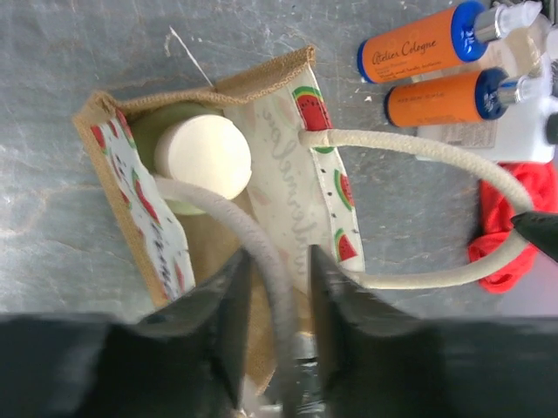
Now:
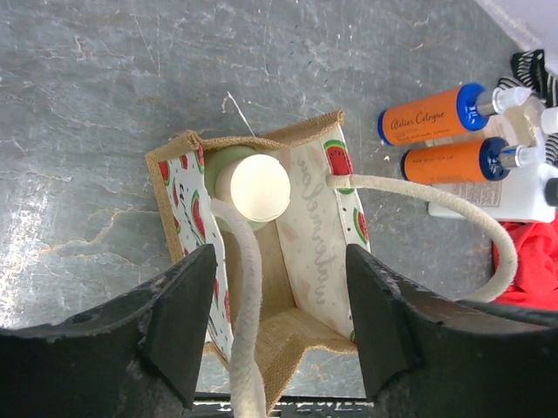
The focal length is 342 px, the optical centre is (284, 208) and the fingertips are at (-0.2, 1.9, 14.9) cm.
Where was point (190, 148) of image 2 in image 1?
[108, 115]
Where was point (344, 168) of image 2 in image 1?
[320, 121]
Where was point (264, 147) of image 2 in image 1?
[212, 103]
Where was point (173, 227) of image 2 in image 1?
[123, 204]
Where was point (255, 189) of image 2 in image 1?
[204, 164]
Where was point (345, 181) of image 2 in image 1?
[323, 138]
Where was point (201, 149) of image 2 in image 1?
[123, 115]
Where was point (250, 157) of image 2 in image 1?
[192, 121]
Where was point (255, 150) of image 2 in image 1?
[204, 107]
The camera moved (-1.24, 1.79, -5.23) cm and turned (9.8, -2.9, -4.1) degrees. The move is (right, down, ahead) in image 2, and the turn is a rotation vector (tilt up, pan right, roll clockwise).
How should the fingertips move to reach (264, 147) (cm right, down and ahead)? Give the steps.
In image 1: (212, 103)
Lens distortion: small
Without the rotation = (212, 103) rotated by (-9.8, 2.9, 4.1) degrees = (238, 161)
Parallax in x = 238 - 264 = -26 px
Pixels from centre = 238 - 284 = -46 px
Depth = (focal length · move right - pixels from centre · move ahead) / parallax = (342 · (-1.24) - (-46) · (-5.23)) / (-26) = (-424.08 - 240.58) / (-26) = -664.66 / (-26) = 25.6 cm
Right of the camera = (x - centre x) · depth / focal length = (264 - 284) · 25.6 / 342 = -1.5 cm
Down from the camera = (y - centre y) · depth / focal length = (147 - 208) · 25.6 / 342 = -4.6 cm
Offset = (right, down, depth) - fingertips = (-1.5, -4.6, 25.6) - (-0.2, 1.9, 14.9) = (-1.3, -6.5, 10.7) cm
Between the fingers? no
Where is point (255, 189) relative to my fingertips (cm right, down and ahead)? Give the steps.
In image 1: (204, 164)
Lens distortion: small
Without the rotation = (204, 164) rotated by (-9.8, 2.9, 4.1) degrees = (224, 218)
Parallax in x = 224 - 255 = -31 px
Pixels from centre = 224 - 284 = -60 px
Depth = (focal length · move right - pixels from centre · move ahead) / parallax = (342 · (-1.24) - (-60) · (-5.23)) / (-31) = (-424.08 - 313.8) / (-31) = -737.88 / (-31) = 23.8 cm
Right of the camera = (x - centre x) · depth / focal length = (255 - 284) · 23.8 / 342 = -2.0 cm
Down from the camera = (y - centre y) · depth / focal length = (189 - 208) · 23.8 / 342 = -1.3 cm
Offset = (right, down, depth) - fingertips = (-2.0, -1.3, 23.8) - (-0.2, 1.9, 14.9) = (-1.8, -3.2, 8.9) cm
Between the fingers? no
